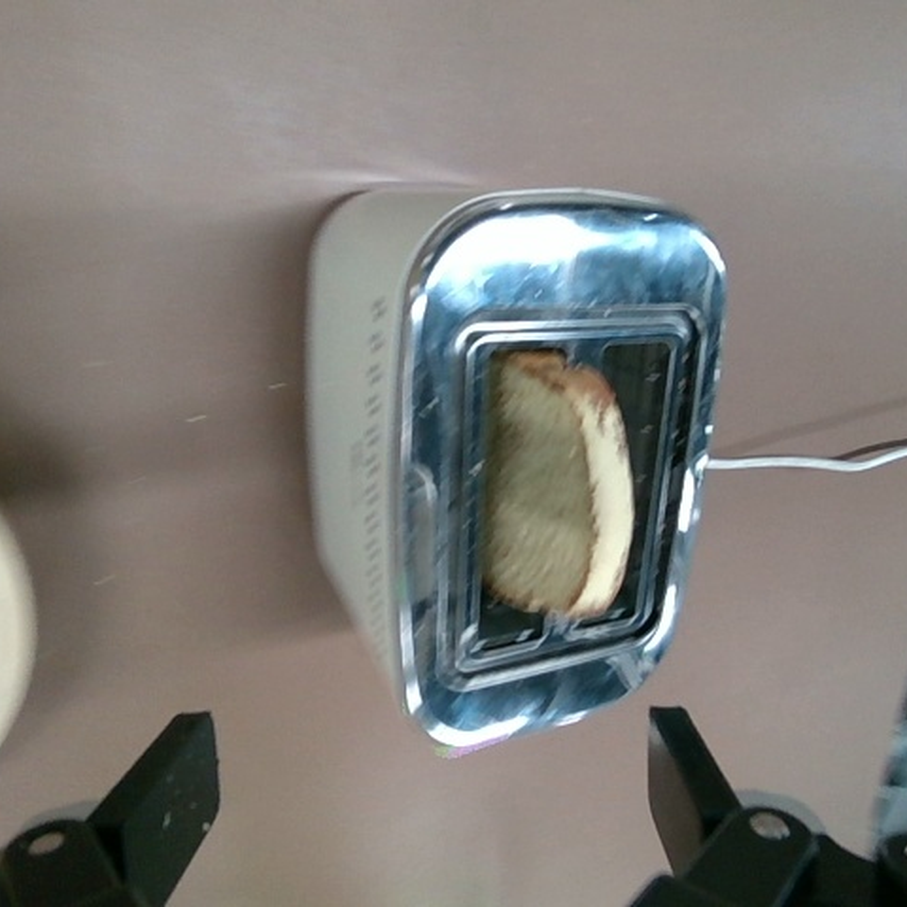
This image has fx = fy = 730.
the bread at pixel <560, 482> L/R of the jaws	right
approach-axis distance from the gripper tips to the bread at pixel <560, 482> (mm)	119
end effector to the toaster at pixel <433, 282> axial (mm)	110
claw alignment to the toaster at pixel <433, 282> (mm; use signs: + is right and up)	[-6, +110]
Cam view up-or-down from the gripper's centerline for the bread at pixel <560, 482>	up
